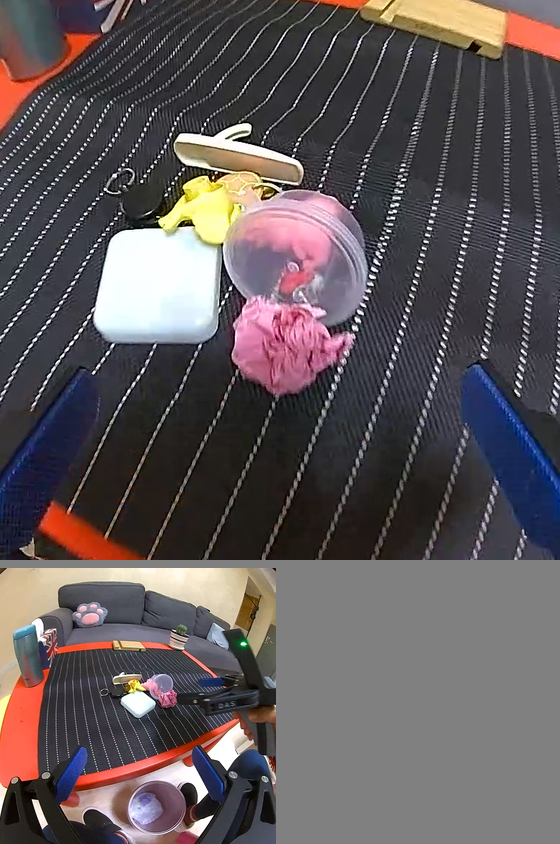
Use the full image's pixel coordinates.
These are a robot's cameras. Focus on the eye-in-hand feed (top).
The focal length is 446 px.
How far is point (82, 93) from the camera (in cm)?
30.4
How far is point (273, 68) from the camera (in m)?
0.311
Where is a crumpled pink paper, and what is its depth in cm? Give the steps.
Position in the image: (285, 343)
Edge pixels: (238, 316), (326, 369)
Span in the image = √((326 − 238)² + (369 − 316)²) = 103 px
Actual span ≈ 3.9 cm
Distance = focal length × actual span ÷ span in the image = 446 × 3.9 ÷ 103 = 16.9 cm
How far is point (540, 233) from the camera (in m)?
0.213
